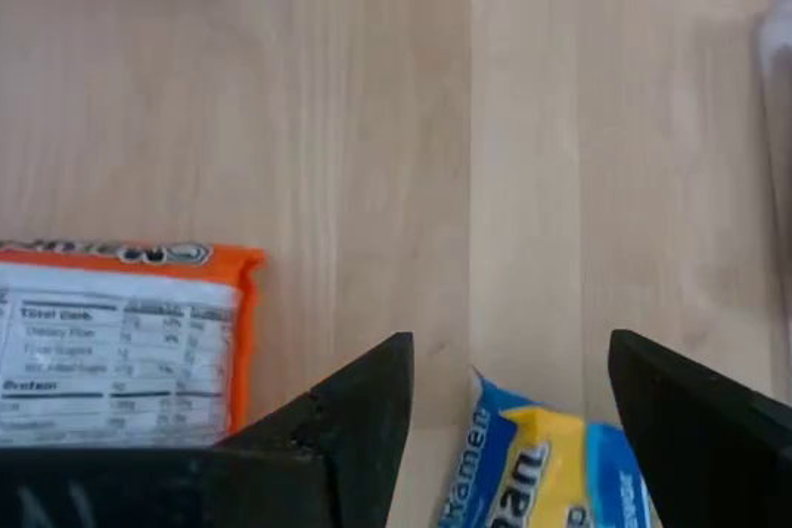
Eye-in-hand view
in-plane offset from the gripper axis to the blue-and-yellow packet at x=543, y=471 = Right 0.013 m / down 0.050 m.
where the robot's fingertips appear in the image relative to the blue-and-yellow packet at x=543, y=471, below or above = Above.
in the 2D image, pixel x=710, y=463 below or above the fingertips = Below.
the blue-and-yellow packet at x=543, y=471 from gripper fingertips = 0.054 m.
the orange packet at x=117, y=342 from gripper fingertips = 0.098 m.
